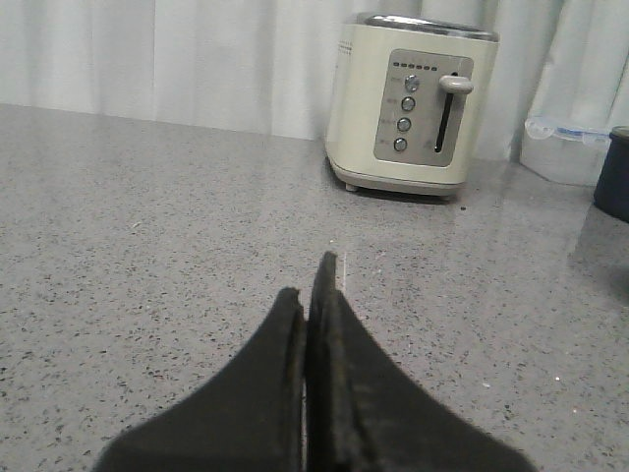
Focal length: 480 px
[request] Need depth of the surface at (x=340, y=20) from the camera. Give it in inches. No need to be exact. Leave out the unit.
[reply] 28
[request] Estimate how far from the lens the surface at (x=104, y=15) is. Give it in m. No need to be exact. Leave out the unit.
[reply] 0.69
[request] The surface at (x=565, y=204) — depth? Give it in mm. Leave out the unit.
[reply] 583
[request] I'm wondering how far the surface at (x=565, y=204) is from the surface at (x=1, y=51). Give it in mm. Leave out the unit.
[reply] 799
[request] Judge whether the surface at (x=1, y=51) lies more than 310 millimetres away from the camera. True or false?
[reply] True
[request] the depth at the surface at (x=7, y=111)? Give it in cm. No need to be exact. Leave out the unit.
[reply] 69
